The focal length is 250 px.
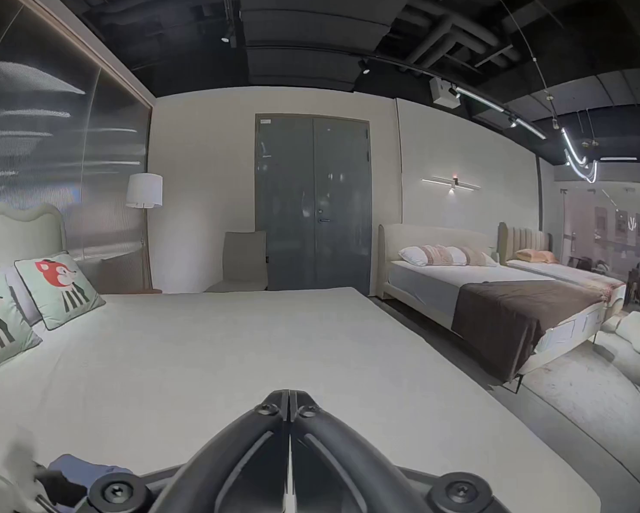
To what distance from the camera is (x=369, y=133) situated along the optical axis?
117.27 inches

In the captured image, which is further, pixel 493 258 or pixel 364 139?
pixel 493 258

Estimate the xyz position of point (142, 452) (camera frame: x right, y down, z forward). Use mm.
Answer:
(-283, 310, 235)

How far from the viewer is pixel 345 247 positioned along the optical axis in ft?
10.10

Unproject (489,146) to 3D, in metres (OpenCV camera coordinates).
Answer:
(2.918, -1.936, 3.346)

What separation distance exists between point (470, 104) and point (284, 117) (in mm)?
3186

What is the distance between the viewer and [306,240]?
2.97m

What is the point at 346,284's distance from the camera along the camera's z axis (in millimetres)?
3140

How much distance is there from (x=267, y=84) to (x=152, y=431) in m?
3.47

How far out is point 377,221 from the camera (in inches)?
122.64

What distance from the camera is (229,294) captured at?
1251mm

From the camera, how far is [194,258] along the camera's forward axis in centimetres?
266.8

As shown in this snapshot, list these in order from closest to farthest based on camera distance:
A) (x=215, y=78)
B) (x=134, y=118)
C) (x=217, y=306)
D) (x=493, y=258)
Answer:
1. (x=217, y=306)
2. (x=134, y=118)
3. (x=215, y=78)
4. (x=493, y=258)

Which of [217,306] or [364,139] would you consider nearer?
[217,306]

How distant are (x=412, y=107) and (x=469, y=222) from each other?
1877mm

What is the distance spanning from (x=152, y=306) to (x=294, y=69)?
287.8 centimetres

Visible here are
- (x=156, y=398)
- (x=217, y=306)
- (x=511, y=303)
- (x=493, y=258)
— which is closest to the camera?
(x=156, y=398)

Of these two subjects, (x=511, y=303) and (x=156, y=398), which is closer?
(x=156, y=398)

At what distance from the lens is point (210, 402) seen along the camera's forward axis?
40.3cm

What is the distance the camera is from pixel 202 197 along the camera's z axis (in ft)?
8.67

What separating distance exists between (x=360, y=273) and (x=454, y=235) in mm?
1451

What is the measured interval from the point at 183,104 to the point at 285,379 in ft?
11.24

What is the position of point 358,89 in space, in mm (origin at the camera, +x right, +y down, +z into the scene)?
(570, -2302, 2908)
